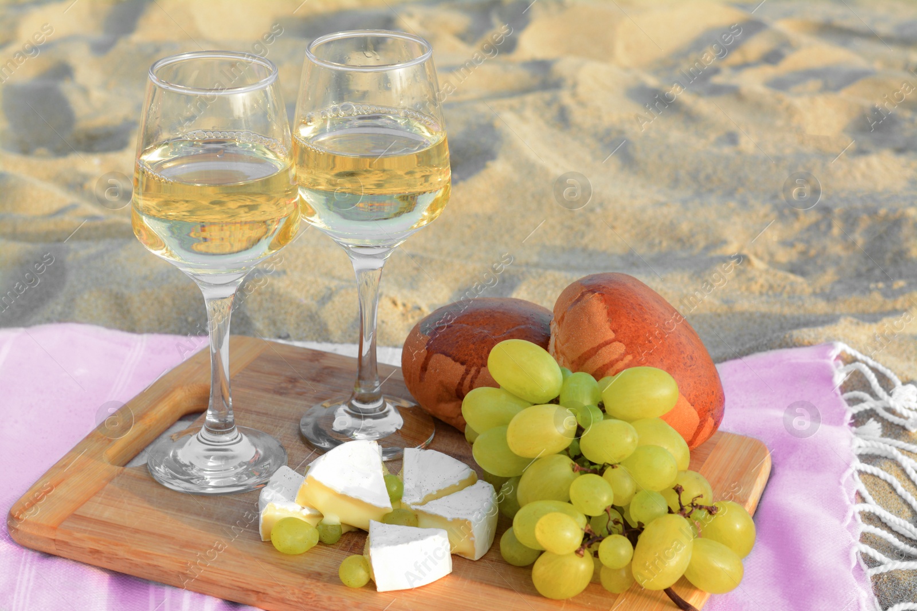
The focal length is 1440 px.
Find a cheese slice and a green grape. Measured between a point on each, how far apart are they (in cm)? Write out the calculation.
Cheese slice: pixel (348, 485), depth ≈ 63.7 cm
Green grape: pixel (662, 552), depth ≈ 58.9 cm
Gap in the image plane ≈ 13.4 cm
Depth gap = 63.7 - 58.9 = 4.8 cm
Distance = √(gap in the image plane² + depth gap²) = √(13.4² + 4.8²) = 14.2 cm
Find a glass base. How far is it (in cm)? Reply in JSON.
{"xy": [216, 462], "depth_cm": 69.3}
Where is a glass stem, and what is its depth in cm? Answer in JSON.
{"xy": [368, 331], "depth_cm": 73.2}
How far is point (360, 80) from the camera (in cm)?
65.5
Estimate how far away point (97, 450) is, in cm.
70.4
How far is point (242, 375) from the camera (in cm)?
79.1
